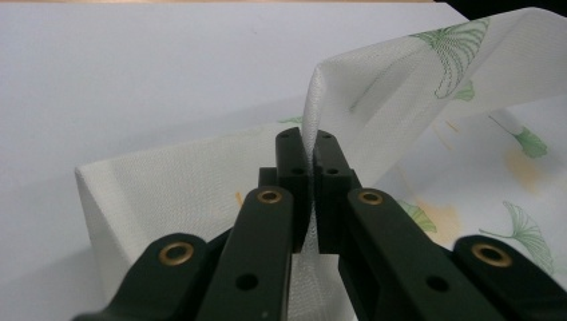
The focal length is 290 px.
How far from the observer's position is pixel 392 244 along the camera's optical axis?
0.198ft

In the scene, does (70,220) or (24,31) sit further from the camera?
(24,31)

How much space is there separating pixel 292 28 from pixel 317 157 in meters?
0.244

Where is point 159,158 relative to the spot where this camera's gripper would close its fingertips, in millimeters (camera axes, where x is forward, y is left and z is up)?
(58, 75, -3)

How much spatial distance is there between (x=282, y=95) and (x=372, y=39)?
17.2 centimetres

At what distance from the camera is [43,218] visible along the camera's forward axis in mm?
131

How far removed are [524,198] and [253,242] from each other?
0.885ft

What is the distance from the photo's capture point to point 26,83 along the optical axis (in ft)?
0.561

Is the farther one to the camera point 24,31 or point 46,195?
point 24,31

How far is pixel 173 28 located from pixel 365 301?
0.829 ft

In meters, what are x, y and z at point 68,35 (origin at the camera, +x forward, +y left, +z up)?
(0.205, 0.153, 0.089)

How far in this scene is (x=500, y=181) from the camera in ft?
0.795

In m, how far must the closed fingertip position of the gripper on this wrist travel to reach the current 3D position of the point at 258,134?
0.094

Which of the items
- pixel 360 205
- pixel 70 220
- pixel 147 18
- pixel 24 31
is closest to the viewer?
pixel 360 205

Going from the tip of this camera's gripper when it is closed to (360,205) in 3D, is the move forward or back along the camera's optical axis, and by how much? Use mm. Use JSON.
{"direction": "back", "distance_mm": 33}

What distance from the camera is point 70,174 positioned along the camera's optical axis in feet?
0.480

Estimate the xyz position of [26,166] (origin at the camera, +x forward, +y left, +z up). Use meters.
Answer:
(0.142, 0.127, -0.003)

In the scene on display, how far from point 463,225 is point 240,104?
179mm

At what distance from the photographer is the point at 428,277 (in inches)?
2.04

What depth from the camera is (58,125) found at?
0.528 ft

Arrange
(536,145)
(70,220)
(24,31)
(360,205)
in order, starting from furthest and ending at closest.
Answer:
(536,145)
(24,31)
(70,220)
(360,205)

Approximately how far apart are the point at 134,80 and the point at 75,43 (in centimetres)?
5.3

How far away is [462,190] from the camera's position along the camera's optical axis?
223 mm

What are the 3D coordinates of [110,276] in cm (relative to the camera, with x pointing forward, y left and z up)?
(12.4, 7.5, -5.0)

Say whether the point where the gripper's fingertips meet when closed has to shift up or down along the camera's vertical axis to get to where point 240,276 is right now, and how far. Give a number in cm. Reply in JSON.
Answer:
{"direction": "down", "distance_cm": 2.6}

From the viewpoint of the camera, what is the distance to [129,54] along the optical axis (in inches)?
8.27

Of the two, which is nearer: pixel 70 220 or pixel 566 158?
pixel 70 220
